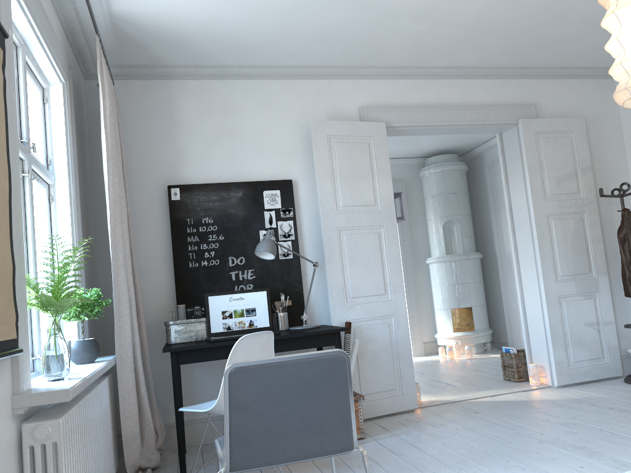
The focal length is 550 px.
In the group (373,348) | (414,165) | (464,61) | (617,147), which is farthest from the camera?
(414,165)

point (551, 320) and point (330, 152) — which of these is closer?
point (330, 152)

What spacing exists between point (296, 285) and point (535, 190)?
2.29 meters

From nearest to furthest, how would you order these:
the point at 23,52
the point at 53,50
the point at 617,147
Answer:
1. the point at 23,52
2. the point at 53,50
3. the point at 617,147

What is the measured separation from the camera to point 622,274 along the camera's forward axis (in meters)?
4.64

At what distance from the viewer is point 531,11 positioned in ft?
12.7

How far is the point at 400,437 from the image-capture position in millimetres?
3598

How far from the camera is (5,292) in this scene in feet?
5.70

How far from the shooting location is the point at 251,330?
3767 mm

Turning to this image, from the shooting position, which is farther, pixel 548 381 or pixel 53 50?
pixel 548 381

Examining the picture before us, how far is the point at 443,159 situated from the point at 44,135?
558 cm

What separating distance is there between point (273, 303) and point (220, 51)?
75.0 inches

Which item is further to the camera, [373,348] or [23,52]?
[373,348]

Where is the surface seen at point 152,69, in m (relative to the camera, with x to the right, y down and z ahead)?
(-1.23, -1.33, 4.11)

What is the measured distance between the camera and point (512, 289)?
7154 millimetres

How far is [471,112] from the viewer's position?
476 centimetres

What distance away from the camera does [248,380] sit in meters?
1.76

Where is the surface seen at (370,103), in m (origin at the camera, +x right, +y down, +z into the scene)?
(0.46, -1.20, 4.59)

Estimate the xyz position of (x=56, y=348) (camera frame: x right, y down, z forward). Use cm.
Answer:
(-102, 40, 215)

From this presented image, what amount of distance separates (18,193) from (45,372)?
2.31 feet

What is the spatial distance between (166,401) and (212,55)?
256cm

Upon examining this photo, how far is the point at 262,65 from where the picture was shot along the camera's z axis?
14.1 feet

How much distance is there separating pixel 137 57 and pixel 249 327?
6.91 ft
